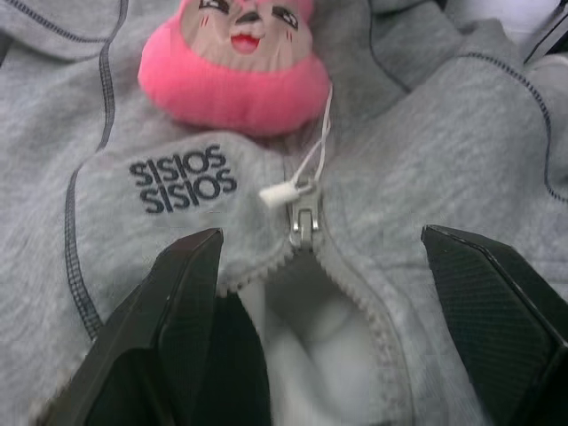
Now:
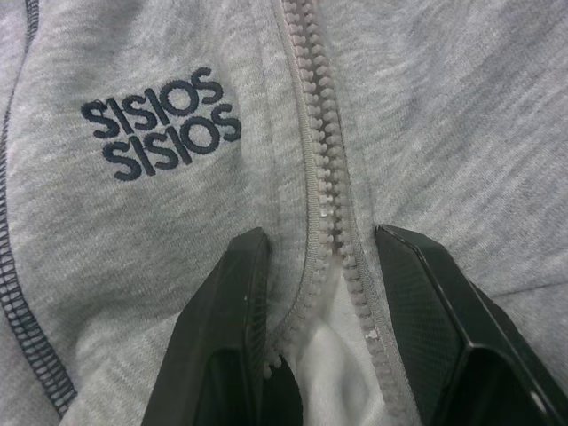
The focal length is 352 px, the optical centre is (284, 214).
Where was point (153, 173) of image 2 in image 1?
moved
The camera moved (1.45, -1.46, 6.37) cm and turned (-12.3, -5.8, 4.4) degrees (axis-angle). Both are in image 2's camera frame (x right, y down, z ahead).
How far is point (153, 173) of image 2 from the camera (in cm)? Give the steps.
Match in image 1: it moved, so can't triangulate
Depth by eye ~ 10.0 cm
